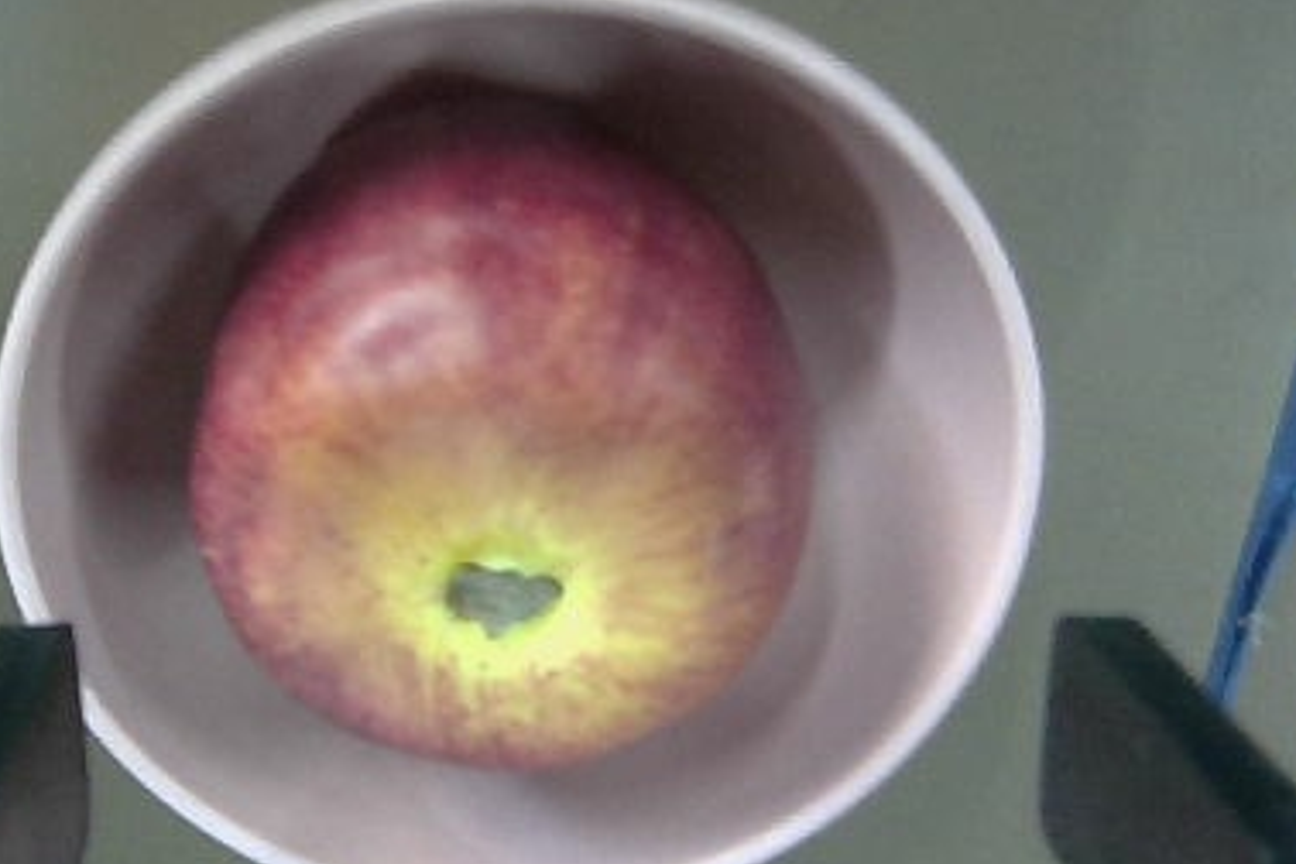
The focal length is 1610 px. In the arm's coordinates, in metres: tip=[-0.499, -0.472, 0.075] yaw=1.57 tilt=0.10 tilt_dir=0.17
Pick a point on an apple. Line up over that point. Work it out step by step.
Apple: at (502, 461)
Spot straight below the gripper: (550, 606)
Gap right in the image ≈ -0.005 m
Gap up in the image ≈ 0.017 m
Image right, in the arm's axes = (cos(yaw), sin(yaw)) = (cos(1.57), sin(1.57)) = (0.001, 1.000)
Image up, in the arm's axes = (-sin(yaw), cos(yaw)) = (-1.000, 0.001)
Move = gap right * image right + gap up * image up = -0.005 * (0.001, 1.000) + 0.017 * (-1.000, 0.001) = (-0.017, -0.005) m
Target = tip + move = (-0.499, -0.472) + (-0.017, -0.005) = (-0.516, -0.477) m
Distance to move = sqrt((-0.017)^2 + (-0.005)^2) = 0.018 m
Lined up before the move (within 0.02 m)? 0.018 < 0.02, so yes
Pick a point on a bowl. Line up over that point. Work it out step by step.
Bowl: at (876, 245)
Spot straight below the gripper: (550, 606)
Gap right in the image ≈ 0.046 m
Gap up in the image ≈ 0.026 m
Image right, in the arm's axes = (cos(yaw), sin(yaw)) = (cos(1.57), sin(1.57)) = (0.001, 1.000)
Image up, in the arm's axes = (-sin(yaw), cos(yaw)) = (-1.000, 0.001)
Move = gap right * image right + gap up * image up = 0.046 * (0.001, 1.000) + 0.026 * (-1.000, 0.001) = (-0.026, 0.046) m
Target = tip + move = (-0.499, -0.472) + (-0.026, 0.046) = (-0.525, -0.426) m
Distance to move = sqrt((-0.026)^2 + 0.046^2) = 0.053 m
Lined up before the move (within 0.02 m)? 0.053 >= 0.02, so no
